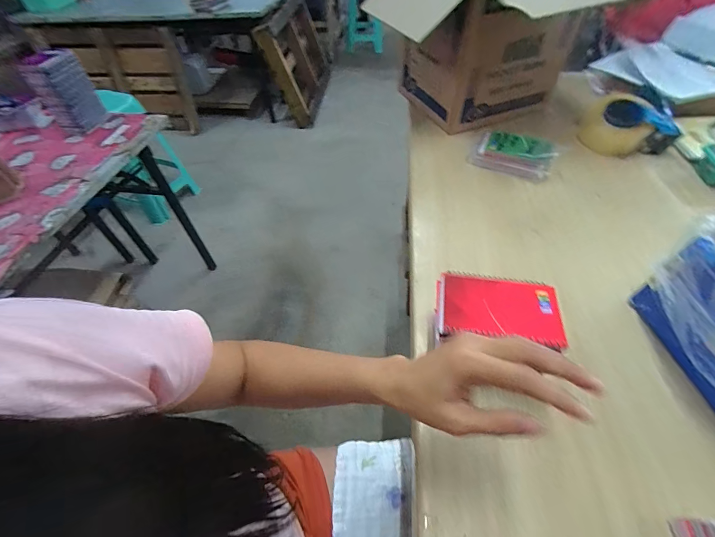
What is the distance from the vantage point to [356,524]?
467mm

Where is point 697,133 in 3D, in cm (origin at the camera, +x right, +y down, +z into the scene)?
(78.8, -31.2, 76.8)

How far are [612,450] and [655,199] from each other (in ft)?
1.80

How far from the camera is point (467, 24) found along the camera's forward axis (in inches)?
26.37

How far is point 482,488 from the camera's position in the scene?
354 millimetres

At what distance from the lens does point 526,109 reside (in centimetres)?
90.3

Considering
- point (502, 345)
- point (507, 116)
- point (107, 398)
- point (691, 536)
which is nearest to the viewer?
point (107, 398)

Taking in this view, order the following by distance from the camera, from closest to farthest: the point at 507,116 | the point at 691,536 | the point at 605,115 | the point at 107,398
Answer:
1. the point at 107,398
2. the point at 691,536
3. the point at 605,115
4. the point at 507,116

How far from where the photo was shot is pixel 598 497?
346 millimetres

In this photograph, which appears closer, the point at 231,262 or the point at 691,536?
the point at 691,536

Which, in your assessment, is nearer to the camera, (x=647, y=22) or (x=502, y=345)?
(x=502, y=345)

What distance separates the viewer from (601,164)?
29.12 inches

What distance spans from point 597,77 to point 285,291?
143.8 centimetres

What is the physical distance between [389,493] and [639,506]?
11.86 inches

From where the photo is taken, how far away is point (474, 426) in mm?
236

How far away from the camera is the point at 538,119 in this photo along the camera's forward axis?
0.93 meters

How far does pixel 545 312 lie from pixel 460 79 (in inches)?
24.59

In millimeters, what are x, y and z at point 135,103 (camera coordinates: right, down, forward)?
(-1211, -900, 1809)

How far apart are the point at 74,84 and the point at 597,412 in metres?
1.72

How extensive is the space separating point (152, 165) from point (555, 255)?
147.3 centimetres

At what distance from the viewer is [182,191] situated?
258.5cm

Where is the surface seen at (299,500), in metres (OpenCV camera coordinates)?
(-0.080, 0.322, 0.460)

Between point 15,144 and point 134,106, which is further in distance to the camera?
point 134,106
